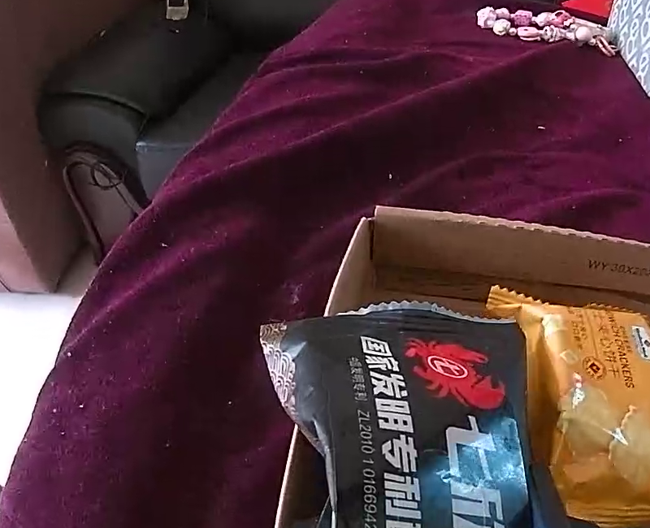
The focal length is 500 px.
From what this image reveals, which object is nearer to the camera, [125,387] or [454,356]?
[454,356]

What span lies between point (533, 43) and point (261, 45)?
102.5 centimetres

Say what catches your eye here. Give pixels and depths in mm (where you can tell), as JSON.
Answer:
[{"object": "red armchair", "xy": [14, 41]}, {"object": "open cardboard box", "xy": [600, 271], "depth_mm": 156}, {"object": "black snack packet", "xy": [420, 487], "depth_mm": 87}]

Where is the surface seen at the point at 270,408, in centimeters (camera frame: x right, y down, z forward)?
(-1.8, 4.5, 15.4)

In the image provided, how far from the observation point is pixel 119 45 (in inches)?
42.24

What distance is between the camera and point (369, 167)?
23.3cm

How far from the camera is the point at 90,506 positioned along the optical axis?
12.6 centimetres

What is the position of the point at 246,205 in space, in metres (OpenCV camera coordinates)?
(-0.034, -0.025, 0.210)

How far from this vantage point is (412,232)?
0.162 metres

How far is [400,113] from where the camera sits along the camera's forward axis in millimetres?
248

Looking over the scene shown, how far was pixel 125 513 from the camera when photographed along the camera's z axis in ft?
0.411

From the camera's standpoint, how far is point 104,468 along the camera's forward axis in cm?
13.5

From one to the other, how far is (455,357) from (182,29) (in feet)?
4.193

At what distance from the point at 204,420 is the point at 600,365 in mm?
122

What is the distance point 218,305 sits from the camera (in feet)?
0.581

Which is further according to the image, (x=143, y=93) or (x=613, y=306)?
(x=143, y=93)

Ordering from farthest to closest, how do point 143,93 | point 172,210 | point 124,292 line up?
point 143,93 → point 172,210 → point 124,292

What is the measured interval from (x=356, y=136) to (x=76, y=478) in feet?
0.611
